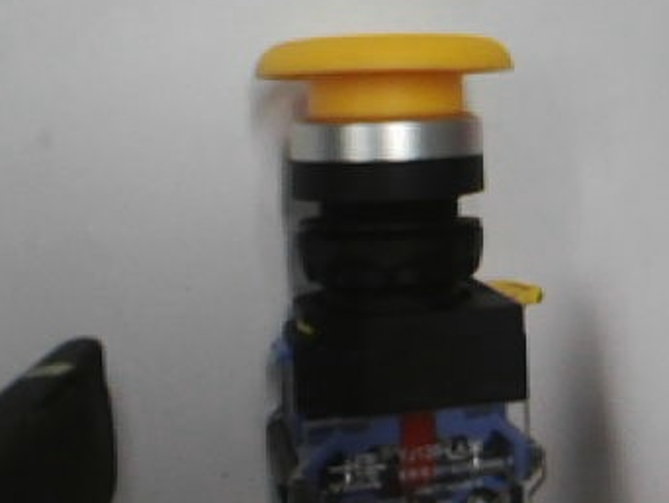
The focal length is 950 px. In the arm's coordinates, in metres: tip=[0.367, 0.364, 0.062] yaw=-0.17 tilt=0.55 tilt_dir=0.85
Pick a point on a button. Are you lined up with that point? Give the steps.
Button: pixel (398, 341)
Where the gripper would land: (422, 396)
Gap right in the image ≈ -0.003 m
Gap up in the image ≈ 0.008 m
Image right, in the arm's axes = (cos(yaw), sin(yaw)) = (cos(-0.17), sin(-0.17)) = (0.986, -0.169)
Image up, in the arm's axes = (-sin(yaw), cos(yaw)) = (0.169, 0.986)
Move = gap right × image right + gap up × image up = -0.003 × (0.986, -0.169) + 0.008 × (0.169, 0.986) = (-0.002, 0.008) m
Target = tip + move = (0.367, 0.364) + (-0.002, 0.008) = (0.365, 0.372) m
Length of the move = √((-0.002)² + 0.008²) = 0.008 m
Lined up (within 0.02 m)? 0.008 < 0.02, so yes
